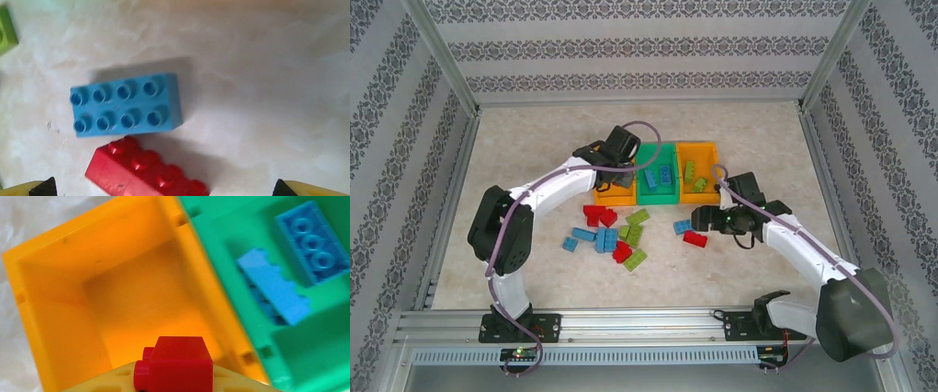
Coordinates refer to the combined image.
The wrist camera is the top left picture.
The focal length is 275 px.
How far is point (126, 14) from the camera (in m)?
0.174
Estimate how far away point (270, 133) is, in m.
0.146
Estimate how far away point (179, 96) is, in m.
0.164
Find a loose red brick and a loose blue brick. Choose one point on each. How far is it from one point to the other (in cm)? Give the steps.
Loose red brick: at (147, 189), depth ≈ 14.1 cm
Loose blue brick: at (126, 105), depth ≈ 15.5 cm
Offset in the image plane ≈ 4.4 cm
Depth offset = 15.5 - 14.1 = 1.4 cm
Straight-line distance = sqrt(offset in the image plane^2 + depth offset^2) = sqrt(4.4^2 + 1.4^2) = 4.6 cm
